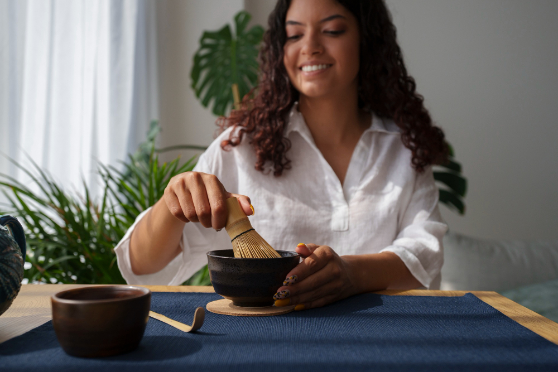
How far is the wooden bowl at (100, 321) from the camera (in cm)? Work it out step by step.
Edge pixels: (52, 320), (147, 320)
Real size: about 9.8 cm
Size in the image = 147 - 52 = 95 px
Focal length: about 460 px
Depth = focal length * real size / size in the image = 460 * 9.8 / 95 = 47.5 cm
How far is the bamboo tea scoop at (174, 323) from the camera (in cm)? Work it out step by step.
Edge pixels: (149, 316), (204, 311)
Real size: about 6.9 cm
Size in the image = sqrt((204 - 149)^2 + (316 - 311)^2) = 55 px
Depth = focal length * real size / size in the image = 460 * 6.9 / 55 = 57.7 cm
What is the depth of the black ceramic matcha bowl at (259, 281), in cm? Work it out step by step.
Edge pixels: (208, 261), (299, 262)
Real size: about 13.5 cm
Size in the image = sqrt((299 - 208)^2 + (262 - 261)^2) = 91 px
Depth = focal length * real size / size in the image = 460 * 13.5 / 91 = 68.2 cm
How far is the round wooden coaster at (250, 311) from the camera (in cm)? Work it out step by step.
Edge pixels: (206, 304), (288, 312)
Real size: about 12.4 cm
Size in the image = sqrt((288 - 206)^2 + (312 - 304)^2) = 82 px
Depth = focal length * real size / size in the image = 460 * 12.4 / 82 = 69.6 cm
